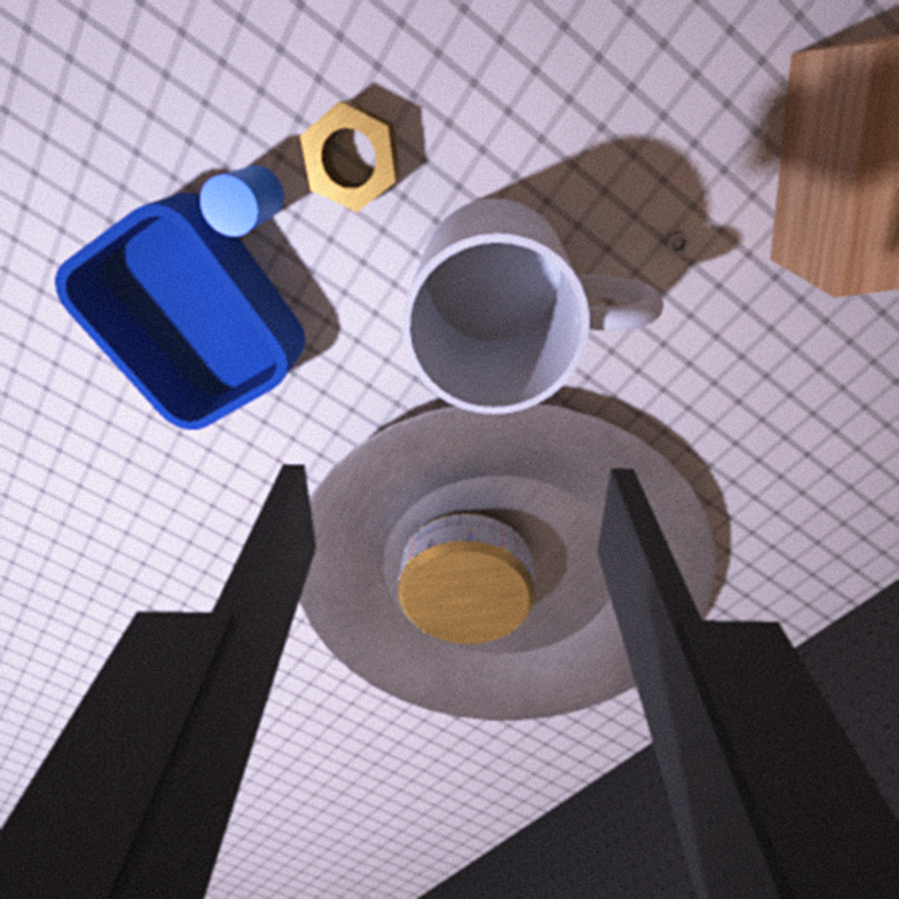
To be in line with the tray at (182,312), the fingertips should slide 14.8 cm to the left.
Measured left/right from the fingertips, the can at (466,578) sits 0.5 cm to the right.
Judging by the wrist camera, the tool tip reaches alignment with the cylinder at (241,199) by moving up.
